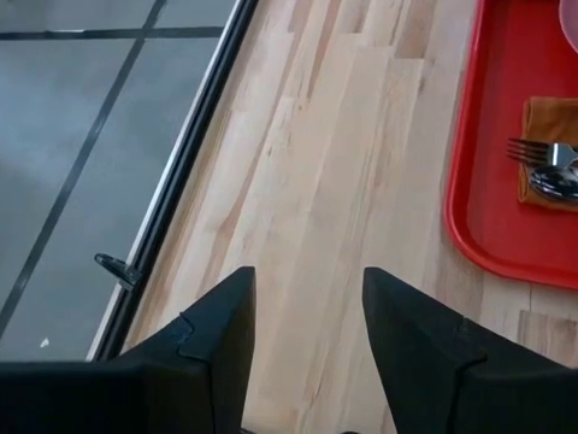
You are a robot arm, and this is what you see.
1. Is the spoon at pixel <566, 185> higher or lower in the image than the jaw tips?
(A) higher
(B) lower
A
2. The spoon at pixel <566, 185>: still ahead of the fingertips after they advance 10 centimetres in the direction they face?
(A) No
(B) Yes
B
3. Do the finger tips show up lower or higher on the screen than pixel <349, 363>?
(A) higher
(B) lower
A
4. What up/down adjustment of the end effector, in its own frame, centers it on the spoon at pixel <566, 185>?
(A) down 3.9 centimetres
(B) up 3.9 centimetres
A
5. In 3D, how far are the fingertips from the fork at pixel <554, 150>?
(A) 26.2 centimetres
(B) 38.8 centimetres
B
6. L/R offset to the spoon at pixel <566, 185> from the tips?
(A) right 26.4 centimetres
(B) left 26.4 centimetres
A
